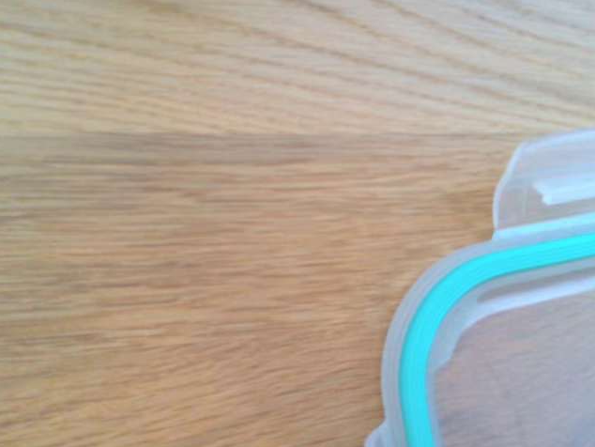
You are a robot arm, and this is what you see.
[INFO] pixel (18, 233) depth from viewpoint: 0.12 metres.
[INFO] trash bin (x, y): Can't see any trash bin.
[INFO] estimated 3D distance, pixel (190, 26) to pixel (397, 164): 0.06 metres.
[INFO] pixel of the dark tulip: Can't see any dark tulip.
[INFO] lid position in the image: (483, 354)
